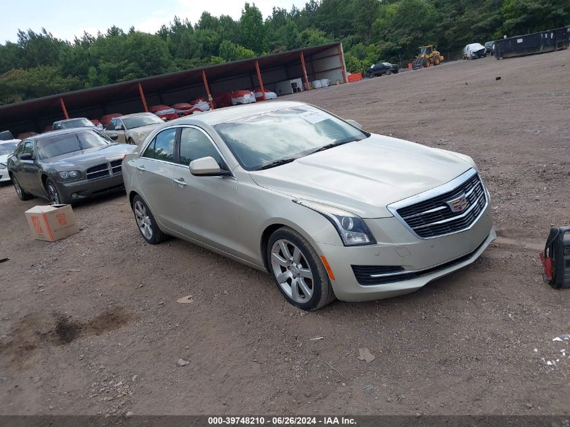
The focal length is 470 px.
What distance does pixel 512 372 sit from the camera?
2977mm

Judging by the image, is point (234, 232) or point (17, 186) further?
point (17, 186)

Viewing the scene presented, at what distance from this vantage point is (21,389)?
3755mm

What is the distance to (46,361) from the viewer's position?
4.12 meters

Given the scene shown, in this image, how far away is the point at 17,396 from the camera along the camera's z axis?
3.66 meters

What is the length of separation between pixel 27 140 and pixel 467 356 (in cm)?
1136

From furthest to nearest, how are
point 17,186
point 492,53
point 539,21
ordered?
point 539,21
point 492,53
point 17,186

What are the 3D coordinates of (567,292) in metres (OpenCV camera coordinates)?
(2.19, 0.61, 3.68)

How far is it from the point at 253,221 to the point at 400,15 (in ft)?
274

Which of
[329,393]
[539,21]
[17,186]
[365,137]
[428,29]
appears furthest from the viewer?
[428,29]

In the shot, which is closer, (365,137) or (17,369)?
(17,369)

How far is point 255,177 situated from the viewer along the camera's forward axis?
4371 mm

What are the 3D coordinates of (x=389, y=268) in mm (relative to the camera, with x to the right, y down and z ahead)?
(799, 419, 3636)

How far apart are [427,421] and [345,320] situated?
4.15 ft

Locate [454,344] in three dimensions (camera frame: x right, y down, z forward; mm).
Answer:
(1196, 926, 3357)

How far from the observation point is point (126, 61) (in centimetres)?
6952

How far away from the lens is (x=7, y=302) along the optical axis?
18.5 feet

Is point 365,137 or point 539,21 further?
point 539,21

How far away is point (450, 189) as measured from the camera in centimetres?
383

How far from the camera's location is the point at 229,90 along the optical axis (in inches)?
2119

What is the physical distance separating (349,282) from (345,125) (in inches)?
96.9

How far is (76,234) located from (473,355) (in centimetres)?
703

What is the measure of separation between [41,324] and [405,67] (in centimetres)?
7588
